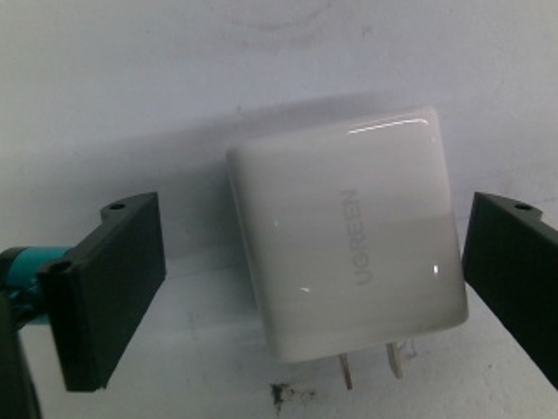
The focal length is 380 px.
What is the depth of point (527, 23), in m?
0.10
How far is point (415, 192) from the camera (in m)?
0.08
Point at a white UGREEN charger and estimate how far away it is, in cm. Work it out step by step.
Pixel: (342, 192)
Opposite edges: (330, 127), (372, 344)
Size in the image = √((372 − 330)² + (344 − 127)²) = 221 px
Actual size ≈ 4.5 cm
Depth = focal length × actual size / size in the image = 380 × 4.5 / 221 = 7.7 cm
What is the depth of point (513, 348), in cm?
11.0
